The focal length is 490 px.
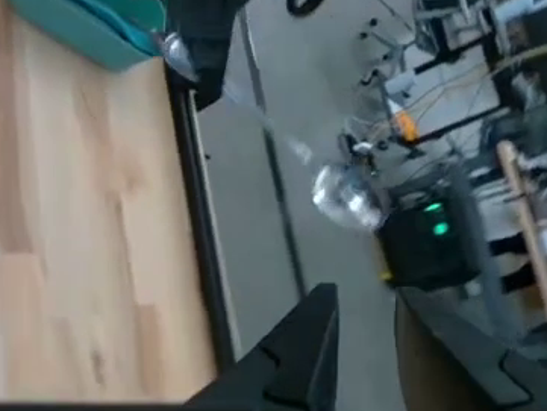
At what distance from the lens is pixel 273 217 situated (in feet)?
7.508

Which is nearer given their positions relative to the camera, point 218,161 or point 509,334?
point 218,161

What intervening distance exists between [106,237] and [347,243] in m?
2.311

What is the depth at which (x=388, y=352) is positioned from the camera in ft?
8.881

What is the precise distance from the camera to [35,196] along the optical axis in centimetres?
48.6

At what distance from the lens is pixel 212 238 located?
24.65 inches

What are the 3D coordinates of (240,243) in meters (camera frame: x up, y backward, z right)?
(-0.157, -2.048, -0.132)

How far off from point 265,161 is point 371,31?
2405 millimetres

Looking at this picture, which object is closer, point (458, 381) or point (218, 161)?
point (458, 381)

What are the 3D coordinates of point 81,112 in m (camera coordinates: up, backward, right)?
(0.099, -0.556, -0.205)

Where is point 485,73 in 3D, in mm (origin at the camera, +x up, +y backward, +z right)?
(959, -3467, 1543)

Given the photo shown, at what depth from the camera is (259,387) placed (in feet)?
0.201

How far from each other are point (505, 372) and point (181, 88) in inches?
25.85

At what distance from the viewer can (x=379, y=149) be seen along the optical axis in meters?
3.526

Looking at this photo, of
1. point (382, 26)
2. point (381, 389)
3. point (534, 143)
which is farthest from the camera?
point (382, 26)

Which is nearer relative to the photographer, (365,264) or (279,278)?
(279,278)

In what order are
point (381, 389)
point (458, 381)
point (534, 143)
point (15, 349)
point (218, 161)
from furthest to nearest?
1. point (534, 143)
2. point (381, 389)
3. point (218, 161)
4. point (15, 349)
5. point (458, 381)

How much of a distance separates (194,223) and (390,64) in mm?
3701

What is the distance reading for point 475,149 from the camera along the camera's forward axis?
3570 millimetres

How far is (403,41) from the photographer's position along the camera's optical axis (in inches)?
163.79

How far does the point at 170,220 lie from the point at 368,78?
3.470 metres

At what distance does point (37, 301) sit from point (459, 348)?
0.455 meters

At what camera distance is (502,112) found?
3.482 m
